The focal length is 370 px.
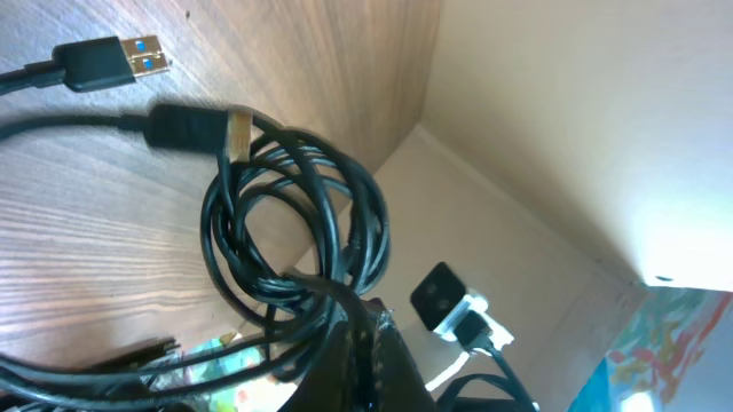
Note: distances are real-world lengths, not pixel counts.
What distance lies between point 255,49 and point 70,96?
0.15 m

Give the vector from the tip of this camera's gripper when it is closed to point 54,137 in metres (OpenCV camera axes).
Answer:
(-0.196, -0.077, 0.135)

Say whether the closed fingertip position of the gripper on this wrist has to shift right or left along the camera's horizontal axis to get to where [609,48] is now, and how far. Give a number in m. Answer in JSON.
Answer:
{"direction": "right", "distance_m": 0.311}

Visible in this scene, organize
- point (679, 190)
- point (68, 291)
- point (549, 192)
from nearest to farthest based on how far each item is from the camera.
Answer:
point (68, 291), point (679, 190), point (549, 192)

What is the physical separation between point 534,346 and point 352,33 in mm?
898

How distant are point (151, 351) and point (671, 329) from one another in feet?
9.32

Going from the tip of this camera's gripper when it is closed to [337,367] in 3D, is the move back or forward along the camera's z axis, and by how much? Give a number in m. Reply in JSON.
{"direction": "back", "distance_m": 0.028}

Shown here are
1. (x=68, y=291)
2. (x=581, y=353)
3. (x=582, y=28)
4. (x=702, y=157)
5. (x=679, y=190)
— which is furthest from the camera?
(x=581, y=353)

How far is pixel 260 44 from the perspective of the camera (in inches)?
12.80

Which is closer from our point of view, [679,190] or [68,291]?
[68,291]

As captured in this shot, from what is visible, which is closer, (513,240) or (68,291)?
(68,291)

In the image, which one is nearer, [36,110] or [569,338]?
[36,110]

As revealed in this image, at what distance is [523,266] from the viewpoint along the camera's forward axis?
100.2 cm

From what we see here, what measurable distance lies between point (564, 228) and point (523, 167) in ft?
0.81

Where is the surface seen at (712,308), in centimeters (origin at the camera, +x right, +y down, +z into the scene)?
(214.5, 63.0, 228.4)

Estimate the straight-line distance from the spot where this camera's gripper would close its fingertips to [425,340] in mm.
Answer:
189

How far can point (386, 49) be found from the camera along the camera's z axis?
54.8cm

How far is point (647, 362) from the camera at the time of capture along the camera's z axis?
2239 millimetres

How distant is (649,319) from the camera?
2298mm

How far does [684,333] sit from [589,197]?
88.18 inches

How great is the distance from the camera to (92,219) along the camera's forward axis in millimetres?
303

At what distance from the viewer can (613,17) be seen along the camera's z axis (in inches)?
17.00

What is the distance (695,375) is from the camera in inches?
86.65

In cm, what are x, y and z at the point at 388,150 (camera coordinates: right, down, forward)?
(5.8, -15.4, 101.5)

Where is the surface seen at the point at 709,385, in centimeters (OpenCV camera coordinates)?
(202.6, 105.6, 218.5)

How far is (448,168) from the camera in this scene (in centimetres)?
105.9

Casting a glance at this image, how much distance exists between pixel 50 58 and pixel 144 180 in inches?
5.43
